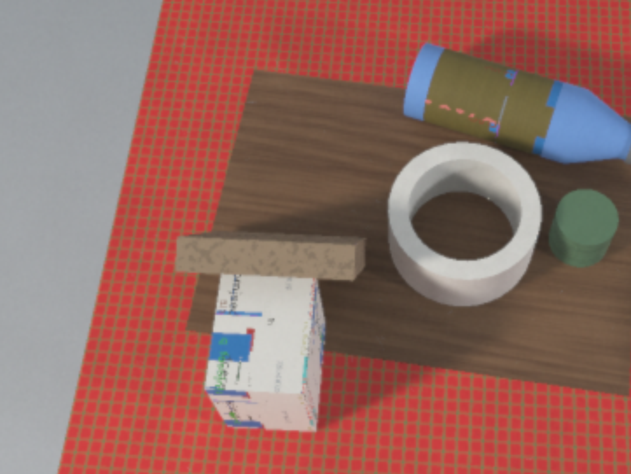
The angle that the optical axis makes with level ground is 65 degrees.
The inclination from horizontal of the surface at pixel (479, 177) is 90 degrees.
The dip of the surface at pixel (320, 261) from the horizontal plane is 27 degrees.
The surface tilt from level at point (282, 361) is 0 degrees.
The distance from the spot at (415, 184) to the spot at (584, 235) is 11.9 centimeters.
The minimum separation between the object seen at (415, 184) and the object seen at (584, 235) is 1.1 centimeters.
